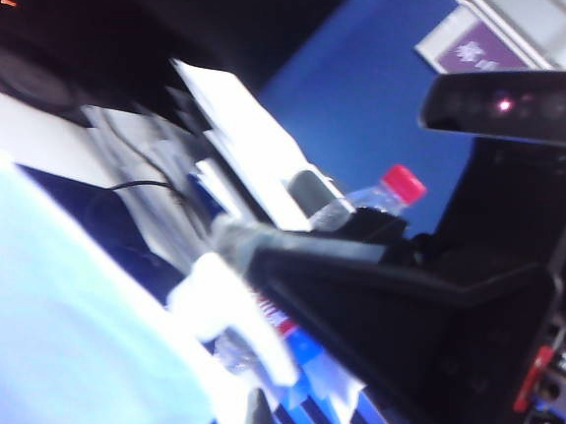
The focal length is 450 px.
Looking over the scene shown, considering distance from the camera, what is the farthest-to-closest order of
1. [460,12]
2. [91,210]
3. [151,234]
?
[460,12] → [151,234] → [91,210]

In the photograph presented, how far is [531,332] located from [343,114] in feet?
1.86

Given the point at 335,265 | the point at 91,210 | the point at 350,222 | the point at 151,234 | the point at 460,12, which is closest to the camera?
the point at 335,265

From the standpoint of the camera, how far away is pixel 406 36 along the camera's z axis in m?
0.63

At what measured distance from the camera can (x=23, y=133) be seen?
1.330ft

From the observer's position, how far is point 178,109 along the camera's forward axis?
51.1cm

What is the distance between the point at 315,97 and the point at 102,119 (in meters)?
0.31

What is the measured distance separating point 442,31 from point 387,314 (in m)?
0.59

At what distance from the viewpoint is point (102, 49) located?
1.660 feet

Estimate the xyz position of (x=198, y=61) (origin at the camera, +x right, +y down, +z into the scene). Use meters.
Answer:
(-0.109, -0.194, 0.581)

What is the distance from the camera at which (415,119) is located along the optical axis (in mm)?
631

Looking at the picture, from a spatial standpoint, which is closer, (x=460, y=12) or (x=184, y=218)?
(x=184, y=218)

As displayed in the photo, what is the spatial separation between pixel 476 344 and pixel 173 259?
355 millimetres

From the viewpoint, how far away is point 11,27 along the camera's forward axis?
17.36 inches

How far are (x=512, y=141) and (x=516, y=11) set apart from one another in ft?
1.92

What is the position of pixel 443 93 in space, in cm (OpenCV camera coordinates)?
(6.5, -4.7, 17.9)

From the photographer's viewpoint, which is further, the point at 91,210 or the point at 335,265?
the point at 91,210

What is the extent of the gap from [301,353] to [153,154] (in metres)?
0.27

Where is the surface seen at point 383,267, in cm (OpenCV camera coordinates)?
(2.8, 1.5, 12.5)

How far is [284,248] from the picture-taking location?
122 mm

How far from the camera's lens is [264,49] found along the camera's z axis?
2.050 ft

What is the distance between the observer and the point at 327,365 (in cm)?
43.5

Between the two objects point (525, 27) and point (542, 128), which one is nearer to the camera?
point (542, 128)
